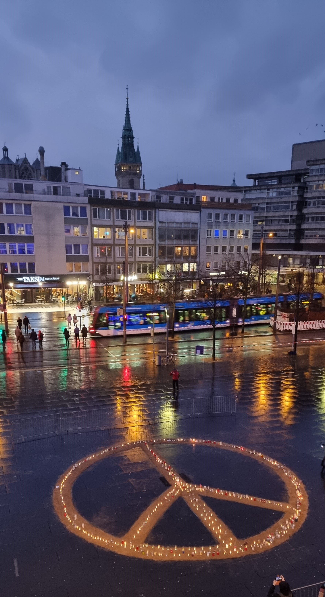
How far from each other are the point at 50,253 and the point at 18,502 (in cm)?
4184

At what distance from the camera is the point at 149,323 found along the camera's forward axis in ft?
113

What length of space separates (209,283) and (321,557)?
2019 inches

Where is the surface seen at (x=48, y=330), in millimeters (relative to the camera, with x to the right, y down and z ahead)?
(-10780, 3044, 35906)

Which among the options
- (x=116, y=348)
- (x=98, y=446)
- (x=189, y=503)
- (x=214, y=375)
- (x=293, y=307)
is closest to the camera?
(x=189, y=503)

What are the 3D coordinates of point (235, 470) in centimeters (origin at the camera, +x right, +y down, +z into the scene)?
(252, 596, 1320)

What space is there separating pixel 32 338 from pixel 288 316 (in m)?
23.6

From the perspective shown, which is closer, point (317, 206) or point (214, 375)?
point (214, 375)

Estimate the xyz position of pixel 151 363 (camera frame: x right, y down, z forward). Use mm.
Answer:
(-763, 4485, 26047)

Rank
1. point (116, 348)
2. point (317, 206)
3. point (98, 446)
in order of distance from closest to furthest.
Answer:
point (98, 446) < point (116, 348) < point (317, 206)

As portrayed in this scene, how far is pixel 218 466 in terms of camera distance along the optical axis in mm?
13438

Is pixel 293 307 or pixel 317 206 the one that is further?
pixel 317 206

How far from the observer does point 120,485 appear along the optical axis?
40.3 feet

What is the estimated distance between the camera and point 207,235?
201 ft

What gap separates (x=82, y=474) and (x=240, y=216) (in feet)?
189

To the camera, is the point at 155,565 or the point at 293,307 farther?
the point at 293,307

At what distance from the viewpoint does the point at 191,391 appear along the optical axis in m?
20.8

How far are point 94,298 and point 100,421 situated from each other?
36.2 metres

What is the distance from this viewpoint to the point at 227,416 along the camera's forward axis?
1770 cm

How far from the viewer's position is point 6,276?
4781 cm

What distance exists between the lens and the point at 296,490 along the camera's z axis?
39.8 ft

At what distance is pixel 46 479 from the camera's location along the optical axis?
1251cm

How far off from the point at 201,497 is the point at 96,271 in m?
44.2
